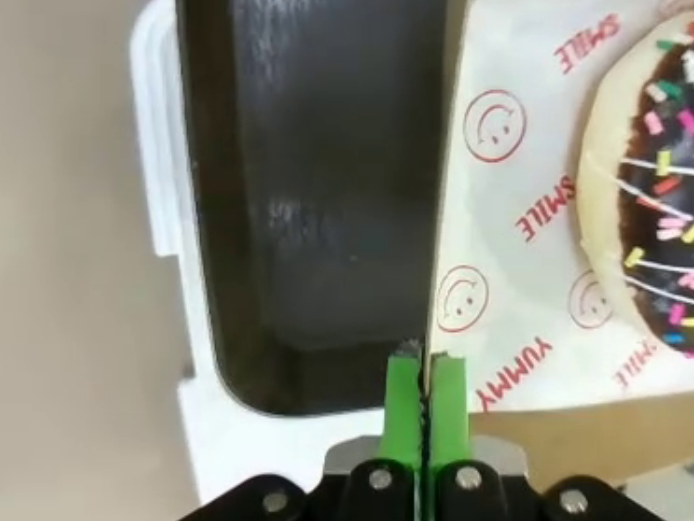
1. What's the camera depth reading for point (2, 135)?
Approximately 446 mm.
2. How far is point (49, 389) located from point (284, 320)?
~313 mm
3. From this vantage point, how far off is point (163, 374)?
About 518 mm.
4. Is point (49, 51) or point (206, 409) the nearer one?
That's point (49, 51).
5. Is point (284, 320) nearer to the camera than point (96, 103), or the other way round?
Pretty sure it's point (284, 320).
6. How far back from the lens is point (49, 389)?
The depth is 512 mm.
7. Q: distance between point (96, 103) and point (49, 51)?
They're about 52 mm apart.
